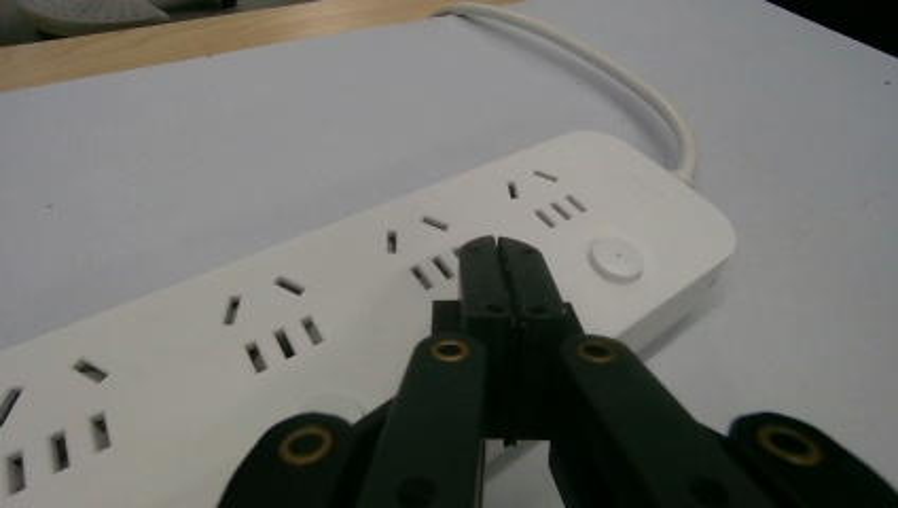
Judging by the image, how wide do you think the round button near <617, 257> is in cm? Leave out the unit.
1.4
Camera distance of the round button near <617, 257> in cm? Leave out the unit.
12.4
